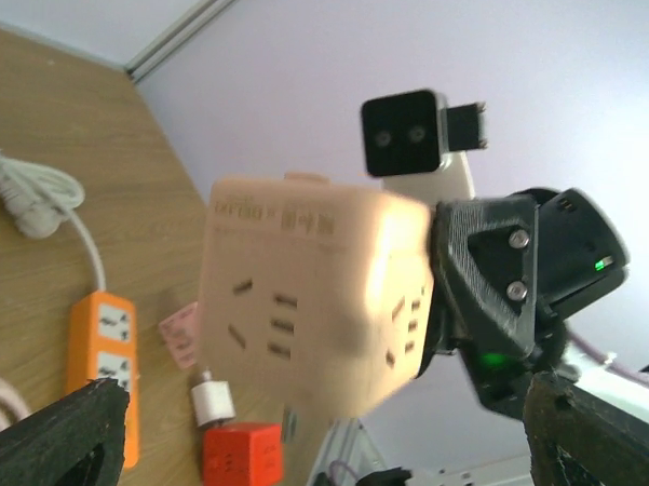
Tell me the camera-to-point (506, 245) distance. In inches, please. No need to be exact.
Point (506, 245) sits about 7 inches away.
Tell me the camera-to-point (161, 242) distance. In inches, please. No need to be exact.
Point (161, 242) sits about 23 inches away.
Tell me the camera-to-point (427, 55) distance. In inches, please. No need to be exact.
Point (427, 55) sits about 27 inches away.
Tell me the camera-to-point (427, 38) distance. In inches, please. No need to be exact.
Point (427, 38) sits about 27 inches away.
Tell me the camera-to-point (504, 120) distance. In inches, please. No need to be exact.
Point (504, 120) sits about 27 inches away.
